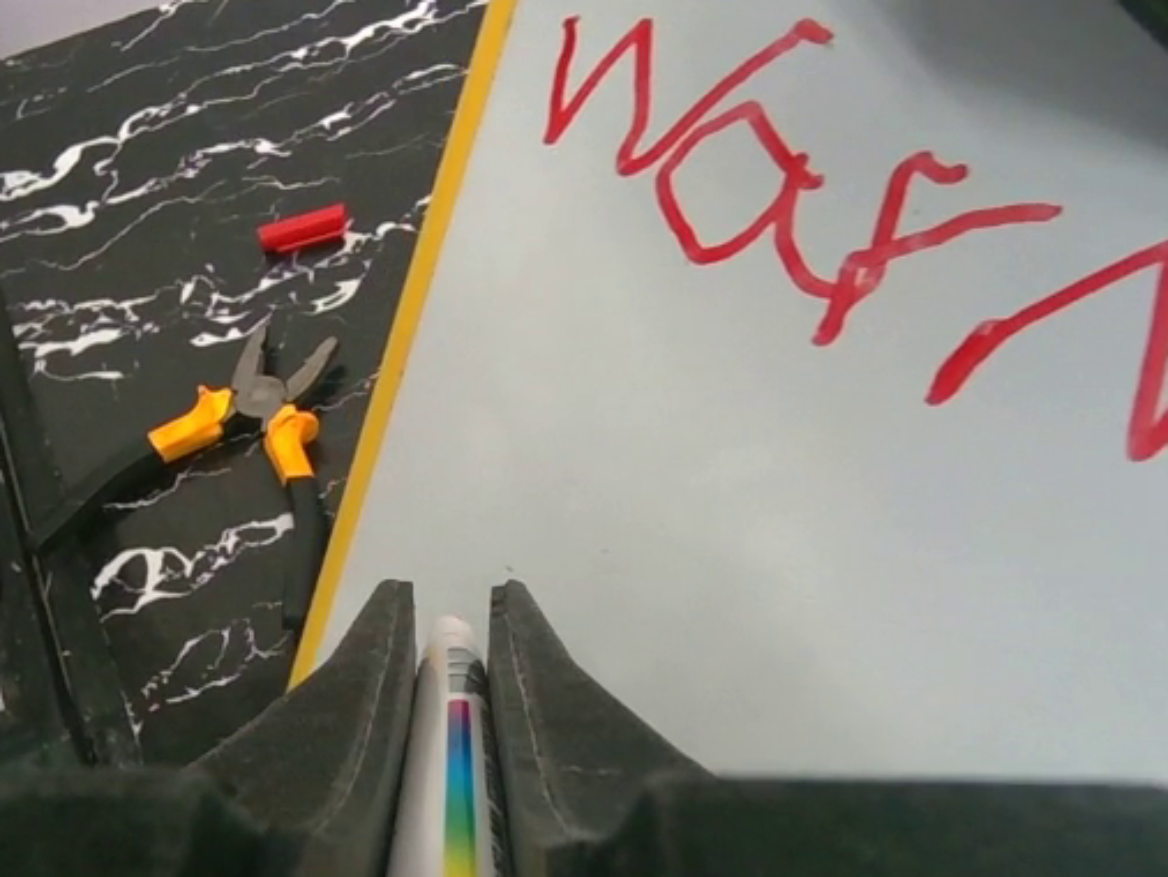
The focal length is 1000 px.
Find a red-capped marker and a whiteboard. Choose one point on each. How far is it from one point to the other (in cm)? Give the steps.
Red-capped marker: pixel (317, 227), depth ≈ 45.7 cm
Whiteboard: pixel (882, 585), depth ≈ 18.2 cm
Offset across the image ≈ 19.6 cm
Depth offset = 45.7 - 18.2 = 27.5 cm
Distance = √(offset across the image² + depth offset²) = √(19.6² + 27.5²) = 33.8 cm
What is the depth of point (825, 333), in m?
0.182
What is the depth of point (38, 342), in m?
0.440
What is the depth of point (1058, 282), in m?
0.159
